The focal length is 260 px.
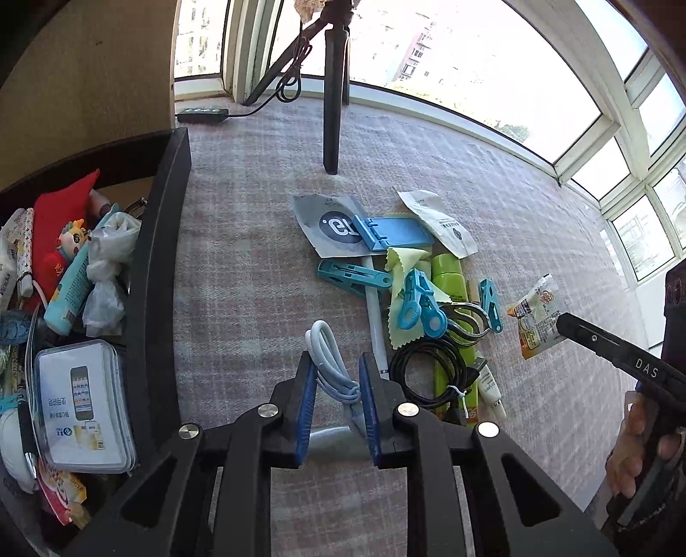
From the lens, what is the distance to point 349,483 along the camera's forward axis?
144 millimetres

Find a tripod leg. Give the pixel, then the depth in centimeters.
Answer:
(332, 107), 20.9 centimeters

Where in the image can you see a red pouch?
(60,223)

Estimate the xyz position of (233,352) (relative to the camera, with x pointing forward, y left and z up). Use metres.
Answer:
(0.161, 0.069, -0.041)

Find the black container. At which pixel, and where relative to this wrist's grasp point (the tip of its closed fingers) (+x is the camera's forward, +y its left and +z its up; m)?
[159, 266], offset (0.007, 0.112, 0.050)

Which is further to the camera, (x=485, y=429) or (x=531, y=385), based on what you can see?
(x=531, y=385)

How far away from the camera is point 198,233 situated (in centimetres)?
18.6

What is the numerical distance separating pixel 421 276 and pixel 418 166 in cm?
19.7

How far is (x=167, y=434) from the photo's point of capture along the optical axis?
105 mm

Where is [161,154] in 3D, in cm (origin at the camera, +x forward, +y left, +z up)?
(17.7, 16.2, 12.5)

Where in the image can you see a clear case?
(82,407)

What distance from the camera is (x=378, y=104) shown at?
13.56 inches

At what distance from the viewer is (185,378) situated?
14.4 cm

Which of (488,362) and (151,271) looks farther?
(488,362)

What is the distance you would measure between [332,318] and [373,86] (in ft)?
1.30

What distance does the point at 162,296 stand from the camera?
0.14 metres

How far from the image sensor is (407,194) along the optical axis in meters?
0.26

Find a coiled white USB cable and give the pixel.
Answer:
(330, 364)

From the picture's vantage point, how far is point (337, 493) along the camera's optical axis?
0.454ft

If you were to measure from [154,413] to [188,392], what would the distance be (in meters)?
0.04

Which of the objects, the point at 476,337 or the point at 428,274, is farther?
the point at 428,274

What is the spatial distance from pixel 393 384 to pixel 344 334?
3.67 inches
